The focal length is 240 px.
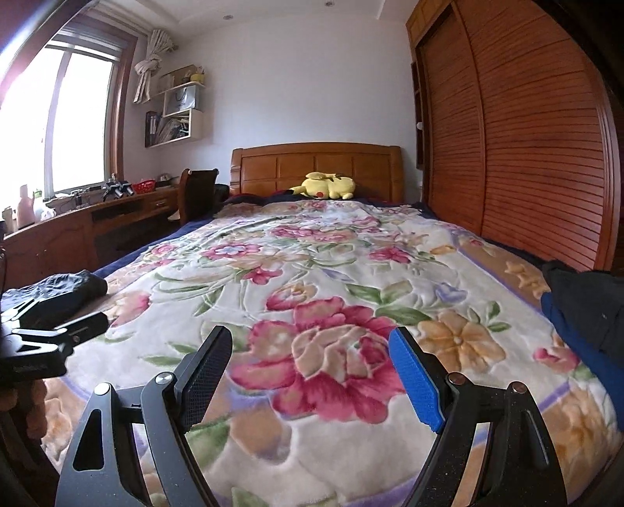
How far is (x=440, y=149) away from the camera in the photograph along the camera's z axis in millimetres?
1207

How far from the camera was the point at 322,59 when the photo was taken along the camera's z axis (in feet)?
5.00

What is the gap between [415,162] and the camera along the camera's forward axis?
1779 millimetres

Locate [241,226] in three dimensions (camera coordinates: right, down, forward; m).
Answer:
(-0.323, -0.187, 1.097)

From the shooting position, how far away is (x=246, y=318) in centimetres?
36.3

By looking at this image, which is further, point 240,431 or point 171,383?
point 240,431

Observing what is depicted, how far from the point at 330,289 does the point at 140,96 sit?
2153mm

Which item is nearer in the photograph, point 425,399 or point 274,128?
point 425,399

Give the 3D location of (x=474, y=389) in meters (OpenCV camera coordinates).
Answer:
(0.059, 0.044, 0.062)

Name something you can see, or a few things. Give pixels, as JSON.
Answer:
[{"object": "desk", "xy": [78, 226]}, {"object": "dark garment", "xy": [585, 304]}, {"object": "louvred wardrobe", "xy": [527, 148]}, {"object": "window", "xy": [59, 117]}]

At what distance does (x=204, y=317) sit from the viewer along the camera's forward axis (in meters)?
0.36

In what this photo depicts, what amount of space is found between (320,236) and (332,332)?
1.825 ft

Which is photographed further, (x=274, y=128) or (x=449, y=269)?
(x=274, y=128)

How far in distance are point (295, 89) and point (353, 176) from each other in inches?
37.09

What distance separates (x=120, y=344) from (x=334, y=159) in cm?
185.2

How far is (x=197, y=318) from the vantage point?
0.36 m

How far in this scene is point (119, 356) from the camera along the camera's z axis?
0.790 ft

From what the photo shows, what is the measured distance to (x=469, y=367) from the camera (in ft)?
0.74
